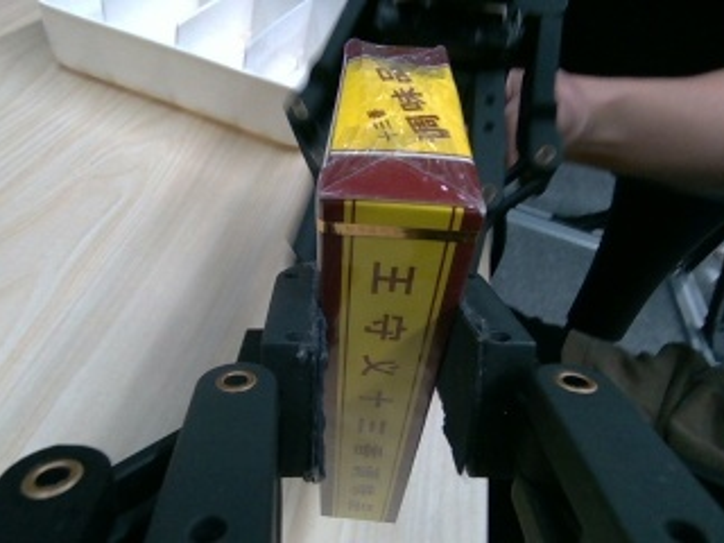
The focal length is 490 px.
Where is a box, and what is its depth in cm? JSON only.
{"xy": [401, 209], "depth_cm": 7.1}
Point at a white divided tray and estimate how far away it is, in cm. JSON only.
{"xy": [154, 57], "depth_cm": 33.1}
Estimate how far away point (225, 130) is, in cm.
35.8
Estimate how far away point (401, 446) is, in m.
0.112
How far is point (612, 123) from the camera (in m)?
0.308
